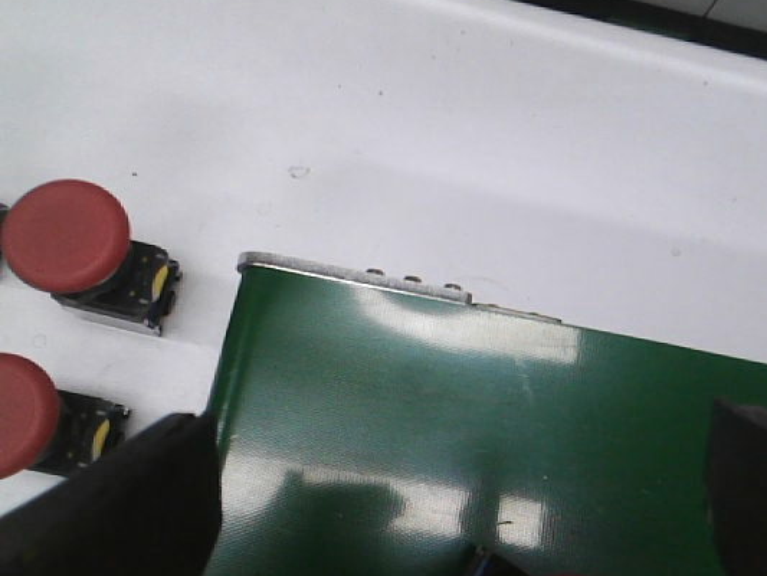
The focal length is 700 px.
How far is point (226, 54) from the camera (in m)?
0.335
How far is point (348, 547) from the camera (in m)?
0.217
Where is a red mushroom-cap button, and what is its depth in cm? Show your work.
Location: (65, 238)
Endpoints: (40, 185), (91, 287)
Apparent size = sqrt((91 - 40)^2 + (287 - 185)^2) = 114 px
Physical size: about 3.7 cm
Distance = focal length * physical size / apparent size = 700 * 3.7 / 114 = 22.7 cm
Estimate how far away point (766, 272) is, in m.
0.339
